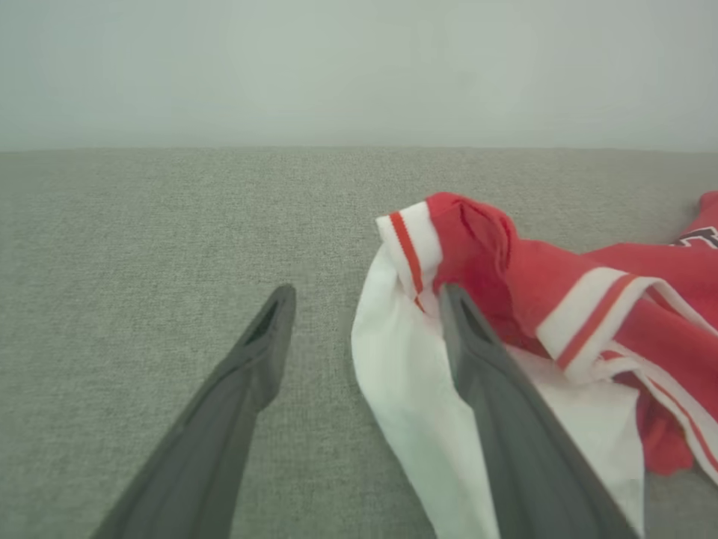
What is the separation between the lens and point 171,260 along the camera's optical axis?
0.19m

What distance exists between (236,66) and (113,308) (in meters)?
0.32

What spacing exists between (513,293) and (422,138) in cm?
38.5

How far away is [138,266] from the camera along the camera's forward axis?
18.2cm

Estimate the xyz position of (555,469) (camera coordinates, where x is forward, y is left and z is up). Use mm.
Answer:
(58, -33, -34)

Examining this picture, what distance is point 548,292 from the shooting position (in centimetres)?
11.7

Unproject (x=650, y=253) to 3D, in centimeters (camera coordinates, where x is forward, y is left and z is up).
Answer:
(15.9, -13.2, 0.7)

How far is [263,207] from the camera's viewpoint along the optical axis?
223 mm

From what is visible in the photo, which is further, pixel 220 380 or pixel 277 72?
pixel 277 72

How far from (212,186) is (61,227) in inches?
3.33

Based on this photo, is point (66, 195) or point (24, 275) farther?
point (66, 195)

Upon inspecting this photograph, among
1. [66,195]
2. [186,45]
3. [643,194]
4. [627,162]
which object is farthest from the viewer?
[186,45]

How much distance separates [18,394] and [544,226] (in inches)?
11.15

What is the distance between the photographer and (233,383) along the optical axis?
2.88 inches

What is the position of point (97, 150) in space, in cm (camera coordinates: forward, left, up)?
(25.7, 18.5, 8.4)

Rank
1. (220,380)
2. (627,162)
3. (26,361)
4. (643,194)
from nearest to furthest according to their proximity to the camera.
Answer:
1. (220,380)
2. (26,361)
3. (643,194)
4. (627,162)

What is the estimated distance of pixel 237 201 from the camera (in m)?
0.23

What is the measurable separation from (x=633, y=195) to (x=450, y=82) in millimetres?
237

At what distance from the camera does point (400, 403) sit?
129mm

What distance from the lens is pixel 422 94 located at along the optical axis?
1.394ft

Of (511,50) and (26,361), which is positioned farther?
(511,50)

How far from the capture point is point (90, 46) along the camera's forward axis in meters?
0.35

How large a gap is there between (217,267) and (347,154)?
0.14 m
